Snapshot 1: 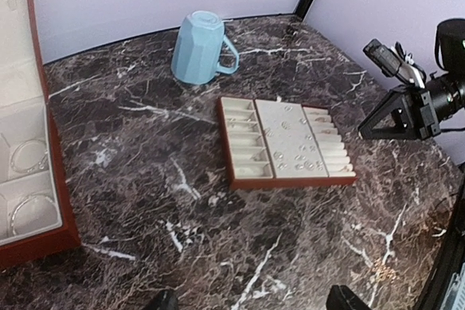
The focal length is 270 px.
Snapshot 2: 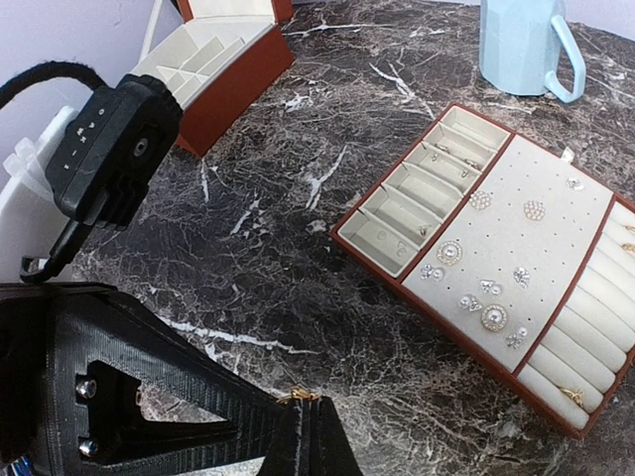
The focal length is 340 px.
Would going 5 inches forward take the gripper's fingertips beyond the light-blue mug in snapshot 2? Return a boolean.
False

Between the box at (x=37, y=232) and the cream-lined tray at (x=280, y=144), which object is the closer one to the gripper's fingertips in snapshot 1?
The box.

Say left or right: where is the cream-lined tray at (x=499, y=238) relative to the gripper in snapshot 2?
Right.

